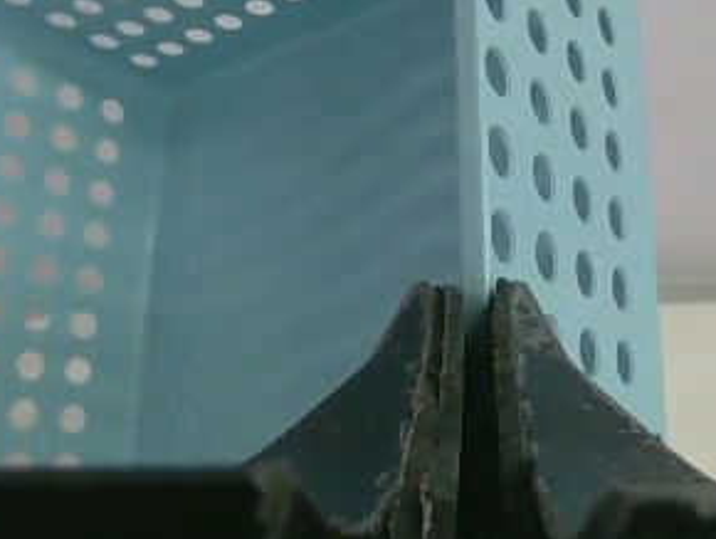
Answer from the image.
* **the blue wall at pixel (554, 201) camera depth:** 17.0 cm
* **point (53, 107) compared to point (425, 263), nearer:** point (425, 263)
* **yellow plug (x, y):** not found
